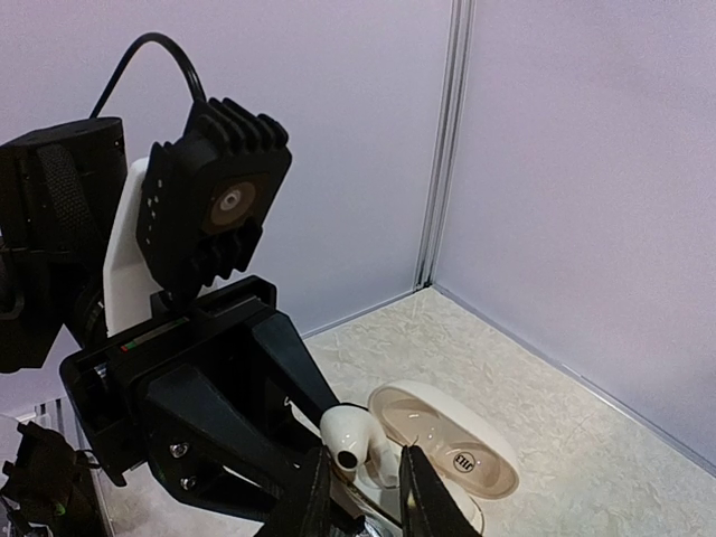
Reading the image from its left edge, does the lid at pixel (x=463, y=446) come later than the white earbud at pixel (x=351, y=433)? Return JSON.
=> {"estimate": "yes"}
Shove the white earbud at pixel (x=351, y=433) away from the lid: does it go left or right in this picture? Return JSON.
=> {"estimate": "left"}
